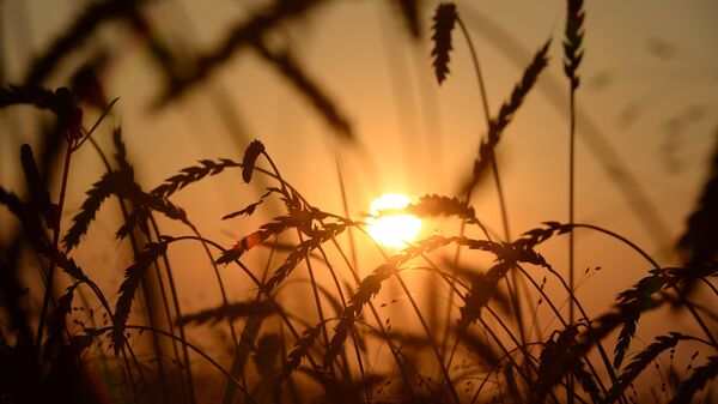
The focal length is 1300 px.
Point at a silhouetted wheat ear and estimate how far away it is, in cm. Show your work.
Pixel: (510, 109)
Edge pixels: (474, 175), (549, 38)
Apparent size = √((549 - 474)² + (175 - 38)²) = 156 px
Real size ≈ 9.5 cm
Depth = focal length × real size / apparent size = 1300 × 9.5 / 156 = 79.2 cm
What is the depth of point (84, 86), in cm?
80.0
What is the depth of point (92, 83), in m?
0.808
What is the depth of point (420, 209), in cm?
66.4
